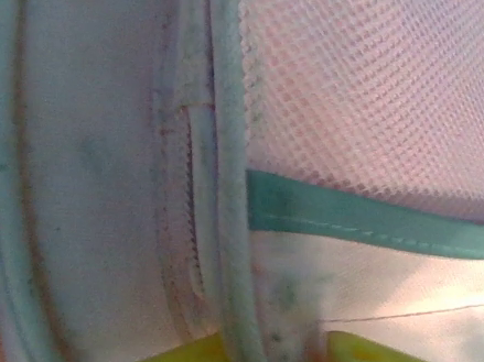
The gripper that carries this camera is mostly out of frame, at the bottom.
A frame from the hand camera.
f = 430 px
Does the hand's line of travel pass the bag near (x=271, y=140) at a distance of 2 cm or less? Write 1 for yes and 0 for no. 0
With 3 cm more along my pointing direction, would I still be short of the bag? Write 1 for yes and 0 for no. 0
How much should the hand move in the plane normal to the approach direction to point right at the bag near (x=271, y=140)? left: 0.3 cm, then up: 4.3 cm
